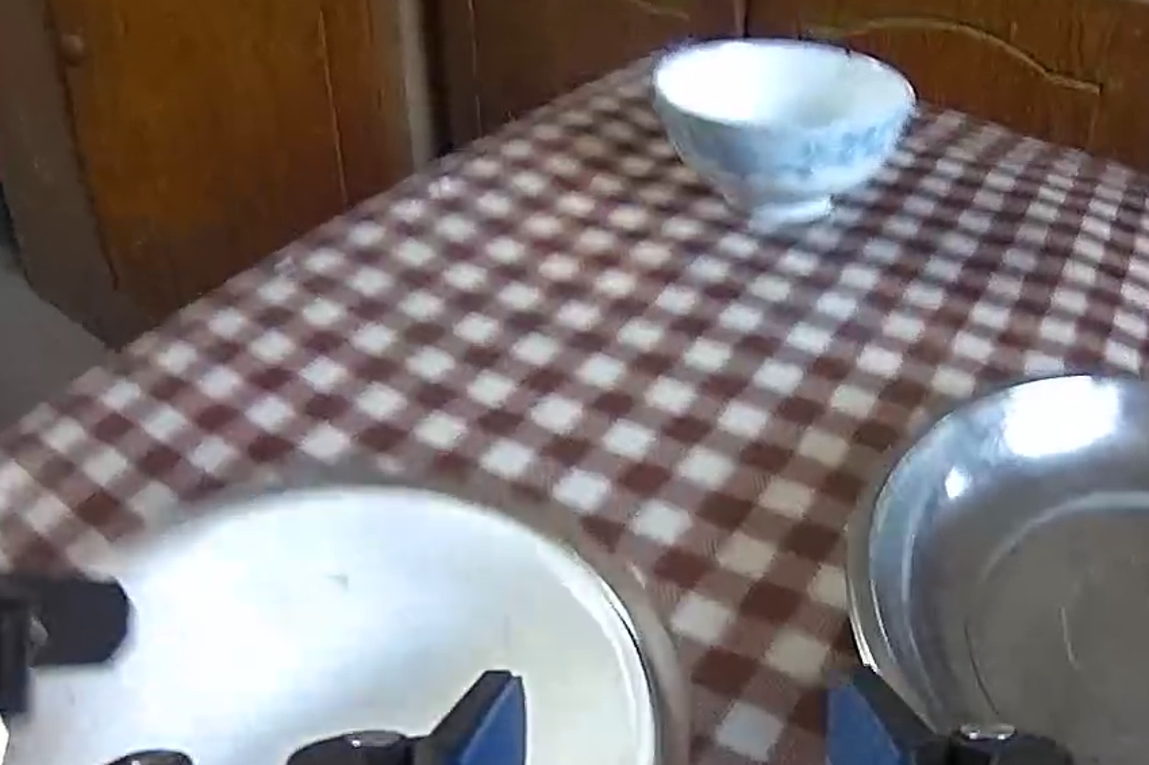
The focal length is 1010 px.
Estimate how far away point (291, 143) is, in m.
1.048
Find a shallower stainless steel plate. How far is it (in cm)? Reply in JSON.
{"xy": [1121, 572], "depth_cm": 29.7}
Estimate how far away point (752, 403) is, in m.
0.373
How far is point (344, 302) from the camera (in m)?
0.418
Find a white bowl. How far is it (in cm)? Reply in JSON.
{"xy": [804, 133], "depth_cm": 42.5}
